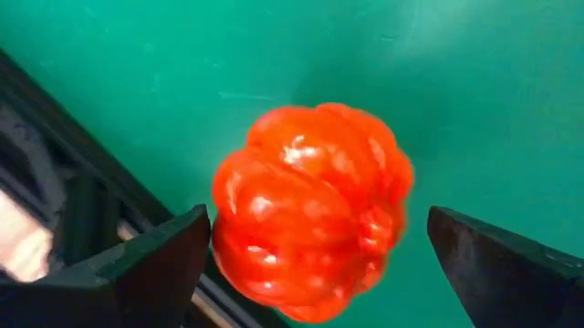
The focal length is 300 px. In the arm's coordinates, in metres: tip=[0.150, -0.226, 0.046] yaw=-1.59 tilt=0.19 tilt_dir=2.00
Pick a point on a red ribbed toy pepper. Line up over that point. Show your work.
Red ribbed toy pepper: at (310, 210)
Spot straight below the gripper: (321, 218)
Offset right in the picture: about -0.002 m
Offset up in the picture: about 0.014 m
Picture right, in the arm's axes = (cos(yaw), sin(yaw)) = (cos(-1.59), sin(-1.59)) = (-0.019, -1.000)
Picture up, in the arm's axes = (-sin(yaw), cos(yaw)) = (1.000, -0.019)
Move = offset right * picture right + offset up * picture up = -0.002 * (-0.019, -1.000) + 0.014 * (1.000, -0.019) = (0.014, 0.002) m
Target = tip + move = (0.150, -0.226) + (0.014, 0.002) = (0.164, -0.224) m
Length of the move = sqrt(0.014^2 + 0.002^2) = 0.014 m
Lined up already (within 0.02 m)? 0.014 < 0.02, so yes
